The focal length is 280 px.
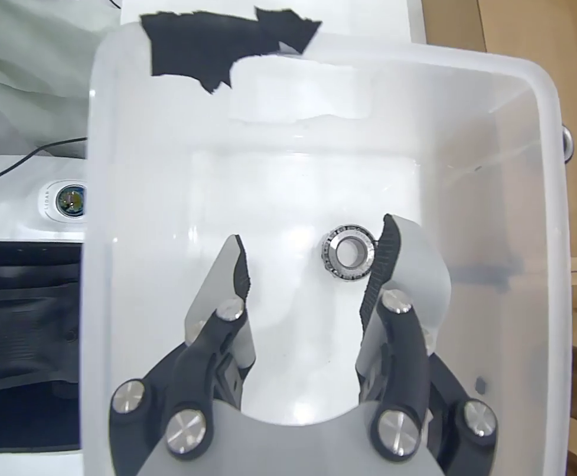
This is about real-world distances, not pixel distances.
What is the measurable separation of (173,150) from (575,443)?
39.8cm

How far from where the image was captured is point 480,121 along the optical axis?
0.148m

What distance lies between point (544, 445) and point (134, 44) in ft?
0.788

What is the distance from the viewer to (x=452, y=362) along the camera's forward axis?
6.83 inches

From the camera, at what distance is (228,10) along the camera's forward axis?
0.211 metres

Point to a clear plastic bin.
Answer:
[551, 114]

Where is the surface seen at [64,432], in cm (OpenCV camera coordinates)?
(-33.4, 28.9, 40.9)

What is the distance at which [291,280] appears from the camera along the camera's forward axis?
0.652ft

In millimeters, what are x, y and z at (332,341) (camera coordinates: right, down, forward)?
(30, 73, 197)

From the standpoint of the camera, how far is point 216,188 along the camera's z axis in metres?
0.200

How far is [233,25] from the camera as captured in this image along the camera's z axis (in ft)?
0.352

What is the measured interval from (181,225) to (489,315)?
197mm

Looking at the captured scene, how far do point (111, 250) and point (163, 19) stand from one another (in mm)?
88

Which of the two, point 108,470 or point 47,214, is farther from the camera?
point 47,214

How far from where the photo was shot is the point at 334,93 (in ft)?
0.458

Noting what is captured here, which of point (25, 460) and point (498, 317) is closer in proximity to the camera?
point (498, 317)

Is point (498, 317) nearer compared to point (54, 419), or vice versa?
point (498, 317)

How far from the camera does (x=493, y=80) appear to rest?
0.404ft
